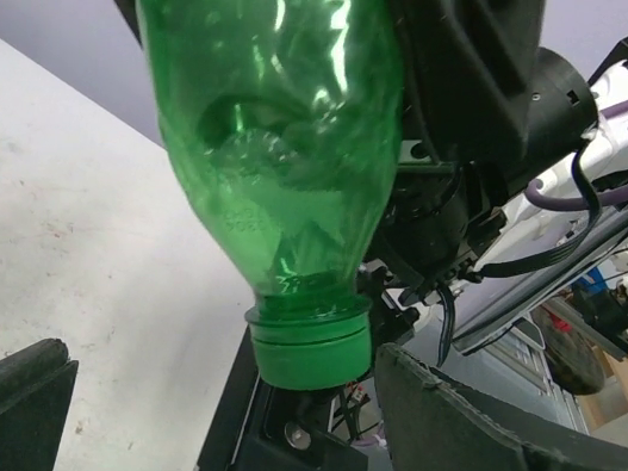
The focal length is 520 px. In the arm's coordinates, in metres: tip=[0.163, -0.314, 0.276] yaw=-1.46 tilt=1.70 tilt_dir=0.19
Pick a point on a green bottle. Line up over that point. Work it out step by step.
Green bottle: pixel (277, 70)
Spot straight below the gripper: (220, 350)
Gap right in the image ≈ -0.027 m (as if seen from straight overhead; perspective puts the point's pixel right of the landing spot)
Gap up in the image ≈ 0.011 m
Image right, in the arm's axes = (cos(yaw), sin(yaw)) = (cos(-1.46), sin(-1.46)) = (0.111, -0.994)
Image up, in the arm's axes = (-sin(yaw), cos(yaw)) = (0.994, 0.111)
Move = gap right × image right + gap up × image up = -0.027 × (0.111, -0.994) + 0.011 × (0.994, 0.111) = (0.008, 0.028) m
Target = tip + move = (0.163, -0.314) + (0.008, 0.028) = (0.171, -0.286) m
Length of the move = √(0.008² + 0.028²) = 0.029 m
Already lined up (within 0.02 m)? 0.029 ≥ 0.02, so no
